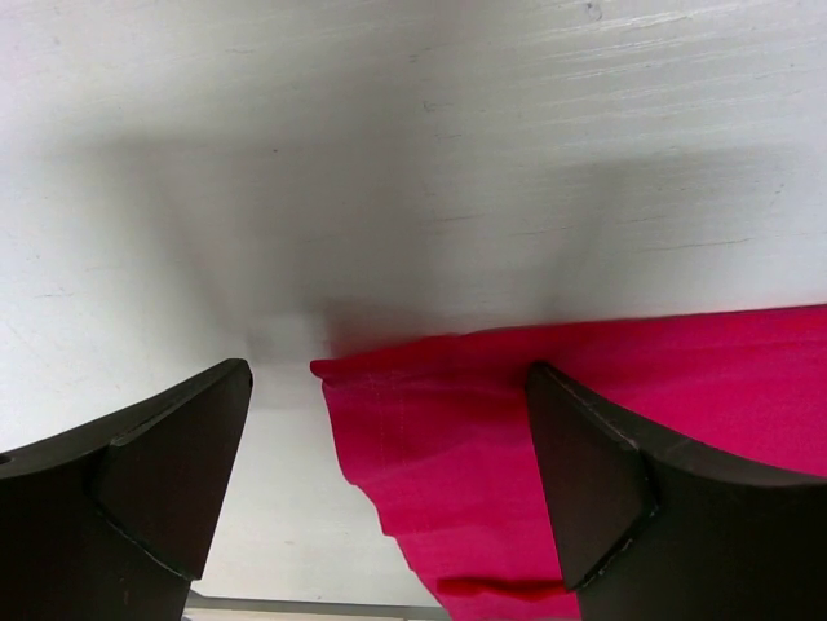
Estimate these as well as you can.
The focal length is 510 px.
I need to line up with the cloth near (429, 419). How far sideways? Best guess: 1.4 centimeters to the right.
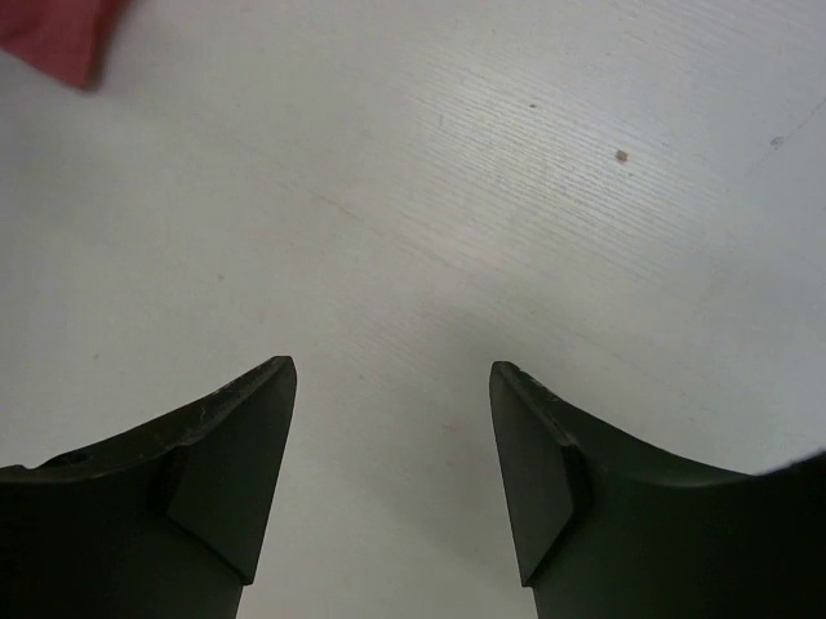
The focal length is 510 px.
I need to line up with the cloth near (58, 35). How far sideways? Best guess: 22.9 centimeters to the left.
